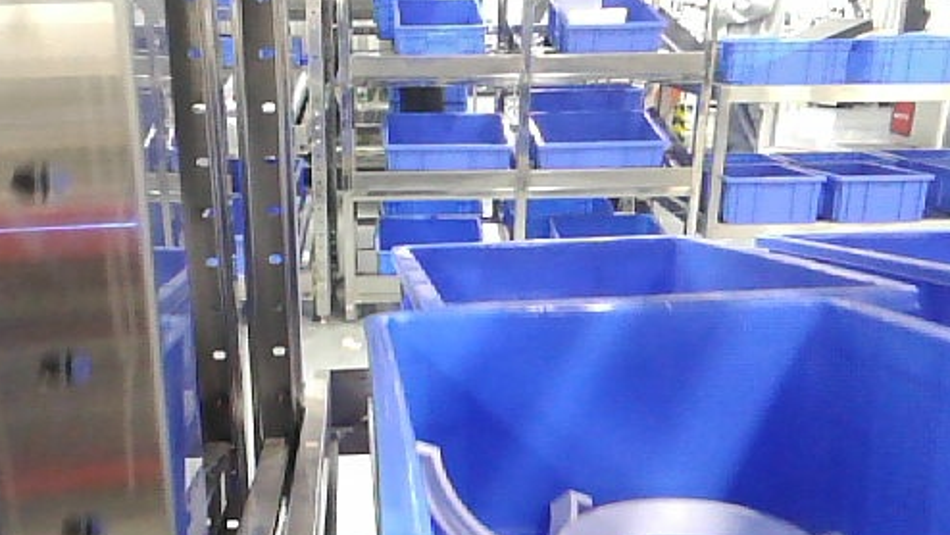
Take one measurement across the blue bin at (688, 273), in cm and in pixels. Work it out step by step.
Physical span ~ 37.5 cm
Opposite edges: (400, 273), (856, 273)
Span in pixels = 856 - 400 = 456 px
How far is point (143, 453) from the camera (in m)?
0.257
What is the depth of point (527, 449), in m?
0.661
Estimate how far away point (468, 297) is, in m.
1.076
